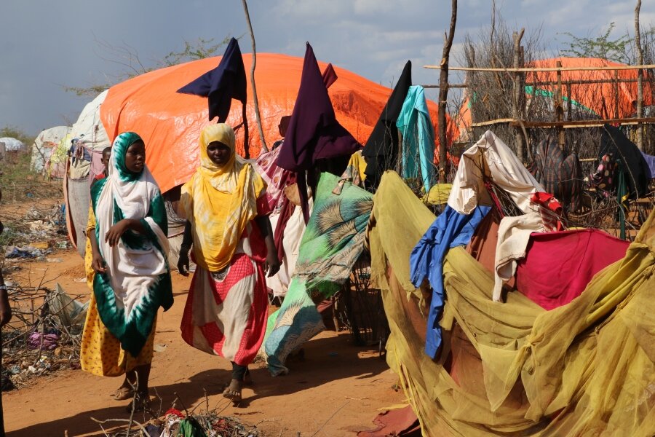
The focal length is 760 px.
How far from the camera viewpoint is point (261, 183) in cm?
529

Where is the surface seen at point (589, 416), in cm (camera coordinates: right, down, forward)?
(100, 76, 290)

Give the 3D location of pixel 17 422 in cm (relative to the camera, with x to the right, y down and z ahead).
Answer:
(-203, 133, 495)

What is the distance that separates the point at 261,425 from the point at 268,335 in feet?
3.95

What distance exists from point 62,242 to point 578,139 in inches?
351

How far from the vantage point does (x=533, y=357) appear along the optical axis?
312 centimetres

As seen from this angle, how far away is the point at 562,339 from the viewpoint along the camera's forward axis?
3029mm

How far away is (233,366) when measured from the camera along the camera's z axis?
509 centimetres

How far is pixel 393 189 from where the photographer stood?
4355 mm

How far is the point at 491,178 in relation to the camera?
3.89 m

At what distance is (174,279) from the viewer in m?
9.99

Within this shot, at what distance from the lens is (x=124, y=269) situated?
4934 mm

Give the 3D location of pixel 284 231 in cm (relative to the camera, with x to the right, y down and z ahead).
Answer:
(-41, 12, 721)

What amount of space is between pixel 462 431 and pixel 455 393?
18cm

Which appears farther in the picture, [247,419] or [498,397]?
[247,419]

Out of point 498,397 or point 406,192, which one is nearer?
point 498,397

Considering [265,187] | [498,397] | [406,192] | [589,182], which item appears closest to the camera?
[498,397]

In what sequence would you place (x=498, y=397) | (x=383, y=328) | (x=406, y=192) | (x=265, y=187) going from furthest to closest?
(x=383, y=328) → (x=265, y=187) → (x=406, y=192) → (x=498, y=397)

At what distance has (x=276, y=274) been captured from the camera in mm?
7352

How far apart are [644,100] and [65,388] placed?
11183 millimetres

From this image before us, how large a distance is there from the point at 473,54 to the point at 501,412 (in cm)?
1089

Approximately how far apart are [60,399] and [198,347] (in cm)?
113

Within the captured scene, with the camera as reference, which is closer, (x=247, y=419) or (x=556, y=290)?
(x=556, y=290)
